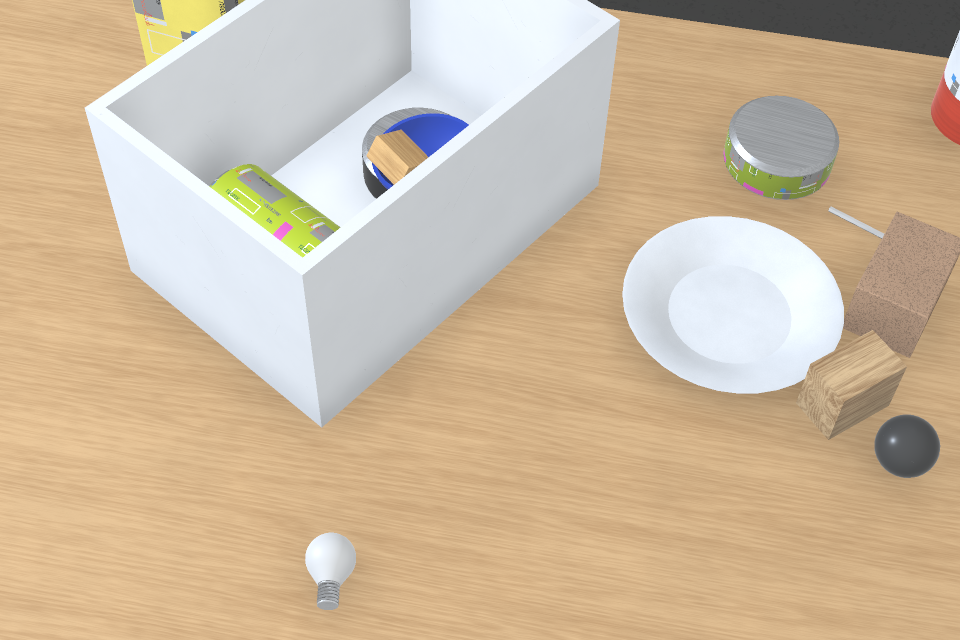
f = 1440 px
The bulb located at (330, 566) and the point at (511, 243): how much farther off is the second one?
About 0.161 metres

Quick one: depth of the point at (822, 137)?
About 1.107 metres

How much distance separates the camera from the block located at (395, 155)?
About 1.027 metres

Say the depth of the point at (768, 276).
About 1.064 metres

Tell me the distance between the camera and the ball located at (907, 446).
About 0.941 metres

Compute the norm of the vector from the block located at (395, 155) to the bulb located at (330, 566).
About 0.303 metres

Estimate how far from the lens the point at (344, 185) is.
About 1.110 metres

the depth at the point at (693, 243)?
About 1.071 metres

